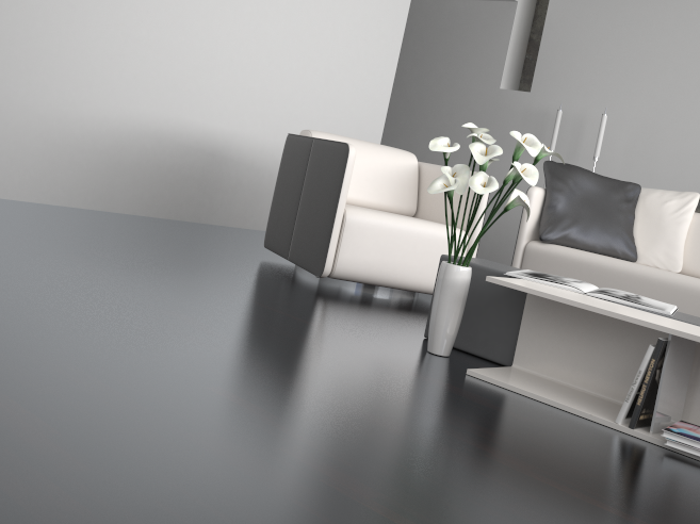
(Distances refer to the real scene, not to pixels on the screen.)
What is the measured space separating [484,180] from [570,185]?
2200 mm

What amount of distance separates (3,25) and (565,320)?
3.29m

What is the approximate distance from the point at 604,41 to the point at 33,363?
20.7ft

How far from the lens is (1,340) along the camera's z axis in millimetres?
2225

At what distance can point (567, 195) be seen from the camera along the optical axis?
5004 millimetres

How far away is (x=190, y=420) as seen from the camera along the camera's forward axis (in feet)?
6.40

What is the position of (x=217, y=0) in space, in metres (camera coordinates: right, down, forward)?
(-0.82, -1.62, 5.67)

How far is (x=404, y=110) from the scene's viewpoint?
28.7ft

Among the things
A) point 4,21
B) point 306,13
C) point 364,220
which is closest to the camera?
point 364,220

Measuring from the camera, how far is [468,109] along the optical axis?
8.27 metres

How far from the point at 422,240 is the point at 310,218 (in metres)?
0.53

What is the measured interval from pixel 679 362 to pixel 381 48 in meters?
4.56

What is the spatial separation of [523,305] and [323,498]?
68.4 inches

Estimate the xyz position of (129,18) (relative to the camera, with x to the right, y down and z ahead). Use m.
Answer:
(-1.27, -1.39, 5.26)

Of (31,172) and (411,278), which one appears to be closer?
(411,278)

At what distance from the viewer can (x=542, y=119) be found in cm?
776

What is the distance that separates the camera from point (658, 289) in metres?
4.52

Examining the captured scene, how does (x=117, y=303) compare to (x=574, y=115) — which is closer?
(x=117, y=303)

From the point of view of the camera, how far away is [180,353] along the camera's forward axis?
2486 mm

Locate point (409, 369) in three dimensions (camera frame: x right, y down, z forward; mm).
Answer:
(181, 320, 2928)

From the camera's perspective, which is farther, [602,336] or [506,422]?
[602,336]

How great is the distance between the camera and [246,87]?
236 inches

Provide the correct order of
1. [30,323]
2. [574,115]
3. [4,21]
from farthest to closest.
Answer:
[574,115] → [4,21] → [30,323]
